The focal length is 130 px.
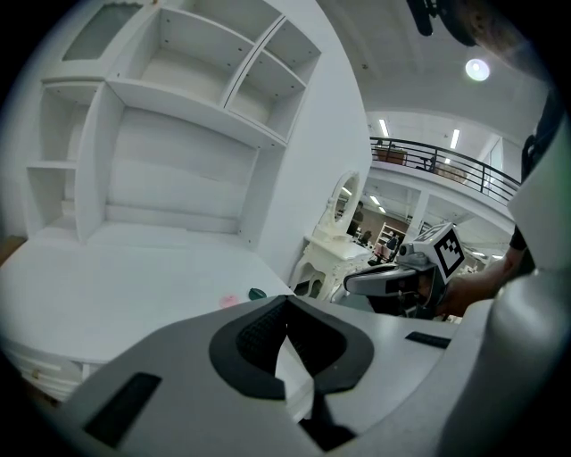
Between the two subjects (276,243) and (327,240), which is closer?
(276,243)

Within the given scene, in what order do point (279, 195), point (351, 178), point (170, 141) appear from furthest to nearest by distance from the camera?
point (351, 178), point (279, 195), point (170, 141)

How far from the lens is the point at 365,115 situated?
1.212 m

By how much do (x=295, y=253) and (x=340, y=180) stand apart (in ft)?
2.967

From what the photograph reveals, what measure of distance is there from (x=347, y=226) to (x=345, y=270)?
86.7 centimetres

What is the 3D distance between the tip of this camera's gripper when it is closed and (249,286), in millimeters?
352

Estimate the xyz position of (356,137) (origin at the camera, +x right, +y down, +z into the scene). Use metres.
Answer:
(0.818, -1.047, 1.247)

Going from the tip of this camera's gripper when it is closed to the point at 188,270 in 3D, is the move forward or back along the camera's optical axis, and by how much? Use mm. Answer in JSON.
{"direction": "forward", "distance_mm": 255}

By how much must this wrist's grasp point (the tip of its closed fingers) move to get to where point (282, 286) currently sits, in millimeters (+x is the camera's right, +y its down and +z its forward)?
(-14, 156, 358)

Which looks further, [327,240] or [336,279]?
[327,240]

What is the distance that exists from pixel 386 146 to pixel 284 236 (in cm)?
453.5

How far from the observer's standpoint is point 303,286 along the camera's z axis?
1.718 meters

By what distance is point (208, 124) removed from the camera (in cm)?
44.7

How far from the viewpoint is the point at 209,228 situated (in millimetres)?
678

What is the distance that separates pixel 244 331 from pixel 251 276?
441mm

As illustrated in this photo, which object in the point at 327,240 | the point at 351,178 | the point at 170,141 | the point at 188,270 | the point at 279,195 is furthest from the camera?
the point at 351,178

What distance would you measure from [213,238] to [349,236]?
161.8 cm

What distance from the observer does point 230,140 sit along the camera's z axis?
58.1 centimetres

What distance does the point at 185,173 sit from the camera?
51.8cm

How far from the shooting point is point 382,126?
3.150 meters

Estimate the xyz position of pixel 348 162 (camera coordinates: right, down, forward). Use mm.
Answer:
(708, -744, 1319)

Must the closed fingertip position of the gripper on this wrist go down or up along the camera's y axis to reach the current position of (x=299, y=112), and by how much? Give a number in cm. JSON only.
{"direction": "up", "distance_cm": 56.8}

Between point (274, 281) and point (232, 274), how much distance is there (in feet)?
0.509

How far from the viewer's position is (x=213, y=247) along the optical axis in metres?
0.554

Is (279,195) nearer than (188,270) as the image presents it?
No

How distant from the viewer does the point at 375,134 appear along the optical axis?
3.558 metres

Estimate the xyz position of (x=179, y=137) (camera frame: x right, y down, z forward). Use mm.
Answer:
(-458, -407, 436)
